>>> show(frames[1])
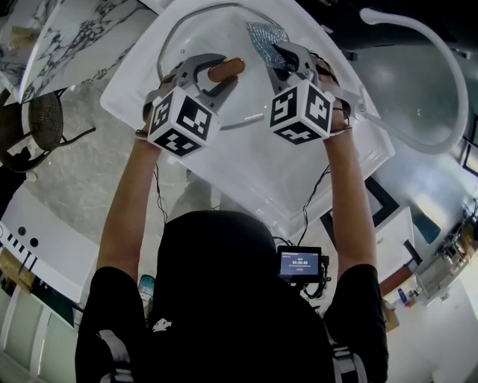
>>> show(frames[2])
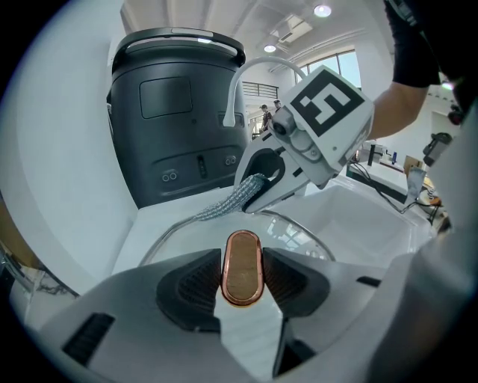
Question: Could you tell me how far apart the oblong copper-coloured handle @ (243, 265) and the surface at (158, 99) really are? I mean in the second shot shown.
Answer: 45.6 cm.

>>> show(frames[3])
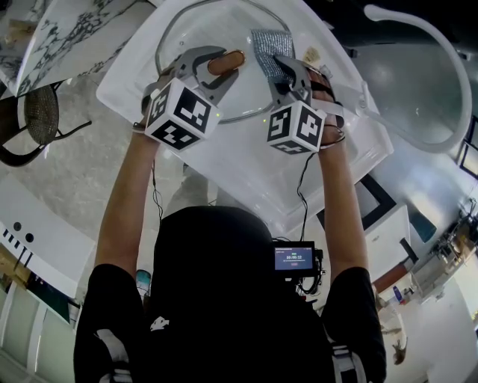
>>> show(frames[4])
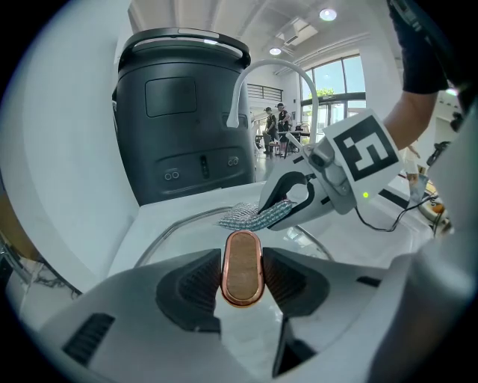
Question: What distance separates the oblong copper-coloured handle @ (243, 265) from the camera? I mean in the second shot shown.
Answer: 9.4 cm.

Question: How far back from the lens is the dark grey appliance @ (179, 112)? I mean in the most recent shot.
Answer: 28.8 cm.

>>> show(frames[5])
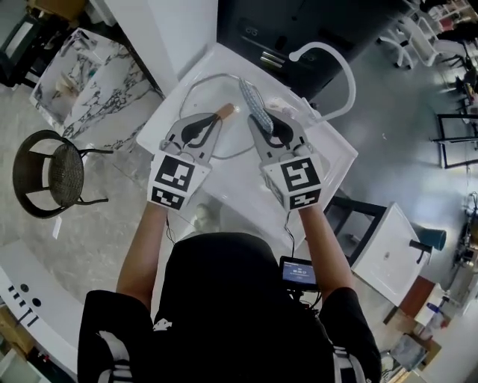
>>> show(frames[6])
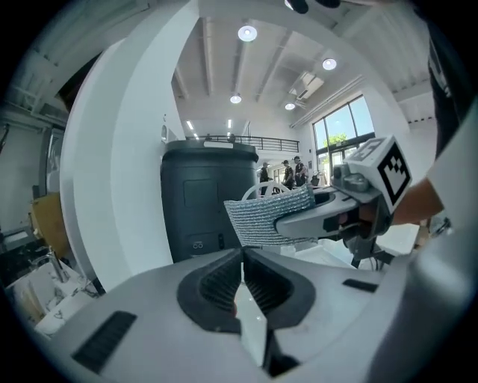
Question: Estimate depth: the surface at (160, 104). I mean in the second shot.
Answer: 24.6 cm.

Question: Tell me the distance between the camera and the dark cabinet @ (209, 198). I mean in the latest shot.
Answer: 52.4 cm.

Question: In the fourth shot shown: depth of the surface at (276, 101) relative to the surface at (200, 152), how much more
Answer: 380.4 cm.

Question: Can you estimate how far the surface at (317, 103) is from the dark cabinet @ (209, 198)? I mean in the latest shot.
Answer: 656.1 cm.

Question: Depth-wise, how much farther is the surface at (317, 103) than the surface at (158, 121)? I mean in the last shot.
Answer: 351.2 cm.

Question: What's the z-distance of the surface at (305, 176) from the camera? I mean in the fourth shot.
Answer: 14.4 cm.

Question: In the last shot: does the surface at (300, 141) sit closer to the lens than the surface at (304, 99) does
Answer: No.

